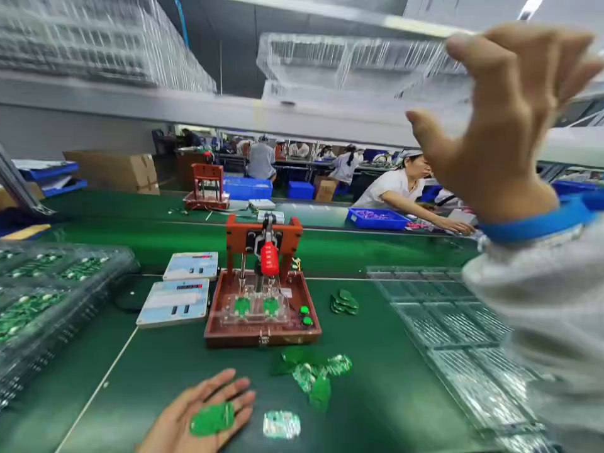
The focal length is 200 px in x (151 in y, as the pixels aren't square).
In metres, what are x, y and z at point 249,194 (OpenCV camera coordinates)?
(-0.540, -0.421, 1.928)

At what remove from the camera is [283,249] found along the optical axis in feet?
1.120

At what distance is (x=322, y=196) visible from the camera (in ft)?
11.927

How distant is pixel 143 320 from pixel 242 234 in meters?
0.293

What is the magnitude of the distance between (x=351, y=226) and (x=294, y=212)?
13.05 inches

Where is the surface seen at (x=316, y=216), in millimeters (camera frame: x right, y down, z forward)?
(74, -77, 1152)

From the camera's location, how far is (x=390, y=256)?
1316 millimetres

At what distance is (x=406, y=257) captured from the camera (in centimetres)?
128.3

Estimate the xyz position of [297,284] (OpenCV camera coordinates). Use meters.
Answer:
(-0.015, 0.185, 0.473)

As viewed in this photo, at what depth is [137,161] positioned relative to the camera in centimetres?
179.2

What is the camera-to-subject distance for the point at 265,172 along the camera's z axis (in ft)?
11.648

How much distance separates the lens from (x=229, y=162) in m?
4.065

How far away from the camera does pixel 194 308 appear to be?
37.5cm

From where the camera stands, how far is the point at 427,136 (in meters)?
0.170

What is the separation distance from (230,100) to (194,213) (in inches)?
41.17
